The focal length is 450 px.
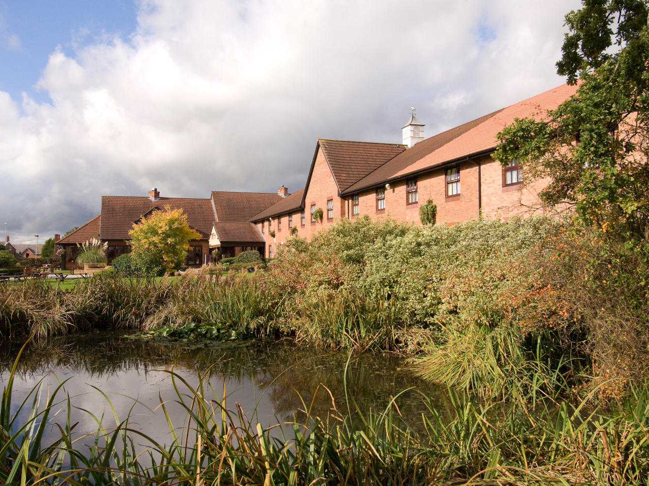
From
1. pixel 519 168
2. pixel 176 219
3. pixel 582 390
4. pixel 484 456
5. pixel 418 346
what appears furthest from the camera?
pixel 176 219

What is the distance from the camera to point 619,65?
515 cm

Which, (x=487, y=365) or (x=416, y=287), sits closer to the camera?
(x=487, y=365)

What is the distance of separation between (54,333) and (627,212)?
12867mm

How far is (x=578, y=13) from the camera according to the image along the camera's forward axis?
19.5 feet

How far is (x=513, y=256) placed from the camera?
25.3ft

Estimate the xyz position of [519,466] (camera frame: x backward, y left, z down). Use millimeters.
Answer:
(-3336, -1429, 1637)

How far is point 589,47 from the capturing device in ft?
19.8

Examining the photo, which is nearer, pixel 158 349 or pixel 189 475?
pixel 189 475

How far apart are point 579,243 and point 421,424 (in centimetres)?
296

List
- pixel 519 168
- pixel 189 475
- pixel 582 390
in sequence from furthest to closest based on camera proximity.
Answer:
pixel 519 168 → pixel 582 390 → pixel 189 475

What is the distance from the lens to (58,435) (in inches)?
207

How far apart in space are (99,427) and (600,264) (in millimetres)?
5372

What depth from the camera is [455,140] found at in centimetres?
1999

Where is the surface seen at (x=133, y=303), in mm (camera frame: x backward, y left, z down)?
(-13666, 5757, 1820)

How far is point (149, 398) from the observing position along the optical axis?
22.7 feet

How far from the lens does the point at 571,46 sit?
6206 mm

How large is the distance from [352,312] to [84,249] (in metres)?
28.9

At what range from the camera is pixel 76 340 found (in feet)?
38.6

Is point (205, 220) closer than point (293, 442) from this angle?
No

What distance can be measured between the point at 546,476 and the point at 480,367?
367cm

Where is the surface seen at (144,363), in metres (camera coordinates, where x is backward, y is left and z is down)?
(-9.51, 3.77, 2.54)

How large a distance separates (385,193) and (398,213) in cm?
180
